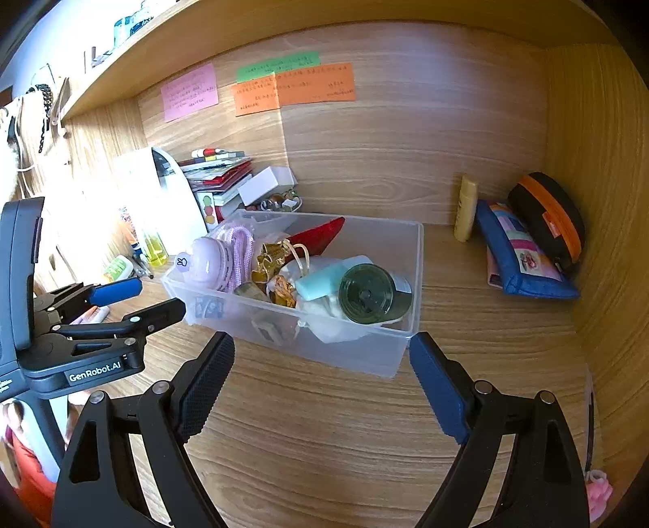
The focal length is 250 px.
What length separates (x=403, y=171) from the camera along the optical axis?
362mm

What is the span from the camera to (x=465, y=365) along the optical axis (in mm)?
202

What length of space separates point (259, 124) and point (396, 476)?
49.4 cm

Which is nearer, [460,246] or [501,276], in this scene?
[501,276]

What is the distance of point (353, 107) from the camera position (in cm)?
31.7

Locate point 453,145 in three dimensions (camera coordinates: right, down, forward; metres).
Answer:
(0.202, -0.195, 0.311)

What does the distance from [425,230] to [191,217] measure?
387mm

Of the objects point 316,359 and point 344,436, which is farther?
point 316,359

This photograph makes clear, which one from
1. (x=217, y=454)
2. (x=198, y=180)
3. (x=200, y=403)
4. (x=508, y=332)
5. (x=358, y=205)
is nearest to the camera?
(x=200, y=403)

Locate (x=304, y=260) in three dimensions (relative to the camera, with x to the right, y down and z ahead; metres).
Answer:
(-0.015, -0.010, 0.219)

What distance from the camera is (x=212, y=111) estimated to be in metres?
0.358

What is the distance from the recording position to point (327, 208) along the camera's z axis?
43.6 centimetres

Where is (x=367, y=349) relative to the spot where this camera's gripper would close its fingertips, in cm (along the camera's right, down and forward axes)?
(3.4, 2.3, 5.6)

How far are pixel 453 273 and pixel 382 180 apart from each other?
18.6cm

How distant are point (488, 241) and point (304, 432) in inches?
12.44

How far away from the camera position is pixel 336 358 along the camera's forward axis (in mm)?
213

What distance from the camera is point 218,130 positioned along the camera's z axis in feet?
1.250

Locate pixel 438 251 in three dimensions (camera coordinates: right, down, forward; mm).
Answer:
(174, -31, 346)

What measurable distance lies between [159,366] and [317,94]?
43.3 centimetres

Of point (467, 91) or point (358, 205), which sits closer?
point (467, 91)

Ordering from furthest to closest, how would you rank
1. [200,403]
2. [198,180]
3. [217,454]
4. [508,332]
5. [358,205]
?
1. [358,205]
2. [198,180]
3. [508,332]
4. [217,454]
5. [200,403]

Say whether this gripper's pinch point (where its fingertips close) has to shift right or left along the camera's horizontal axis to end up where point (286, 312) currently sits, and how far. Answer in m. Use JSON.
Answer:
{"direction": "left", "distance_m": 0.029}

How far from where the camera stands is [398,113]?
0.306 m

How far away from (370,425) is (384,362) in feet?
0.182

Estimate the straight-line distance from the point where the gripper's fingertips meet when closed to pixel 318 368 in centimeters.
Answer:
11.2

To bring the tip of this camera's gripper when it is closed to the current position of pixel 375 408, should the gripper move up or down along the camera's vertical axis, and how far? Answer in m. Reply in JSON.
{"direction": "down", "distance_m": 0.080}

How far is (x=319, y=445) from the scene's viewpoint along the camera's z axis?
0.167 m
